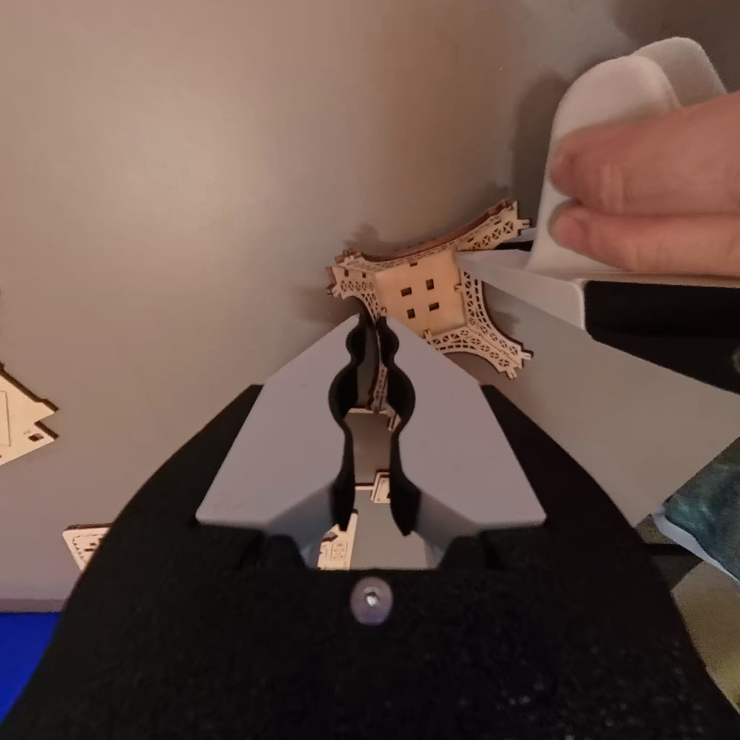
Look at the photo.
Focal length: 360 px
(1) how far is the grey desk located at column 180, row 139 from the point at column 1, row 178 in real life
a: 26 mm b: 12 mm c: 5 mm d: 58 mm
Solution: d
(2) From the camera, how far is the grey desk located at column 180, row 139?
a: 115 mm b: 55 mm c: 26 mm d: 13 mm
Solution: a
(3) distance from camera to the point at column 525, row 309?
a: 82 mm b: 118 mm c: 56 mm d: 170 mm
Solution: d
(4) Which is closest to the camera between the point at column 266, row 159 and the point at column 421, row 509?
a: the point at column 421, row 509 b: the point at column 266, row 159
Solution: a
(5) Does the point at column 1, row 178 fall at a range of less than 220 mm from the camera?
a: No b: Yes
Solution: b
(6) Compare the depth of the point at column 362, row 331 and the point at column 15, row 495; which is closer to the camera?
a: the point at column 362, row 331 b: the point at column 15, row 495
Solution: a
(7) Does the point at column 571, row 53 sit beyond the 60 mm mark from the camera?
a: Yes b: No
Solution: a
